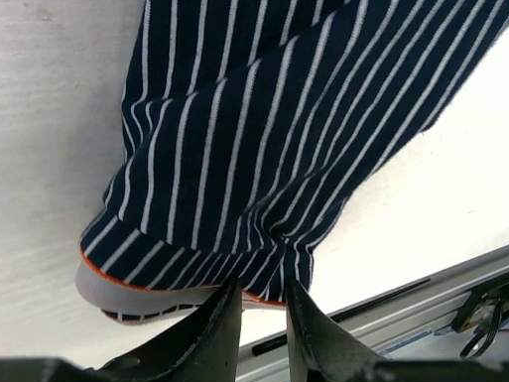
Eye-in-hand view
Q: Can you confirm the jaws are lined up with the striped cloth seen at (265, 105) to within 1 inch? (Y/N)
A: N.
Q: How deep is the striped cloth relative to the fingertips, in the gripper's pointing direction? Use a full sentence.
A: The fingertips would draw level with the striped cloth after a forward move of 0.4 inches.
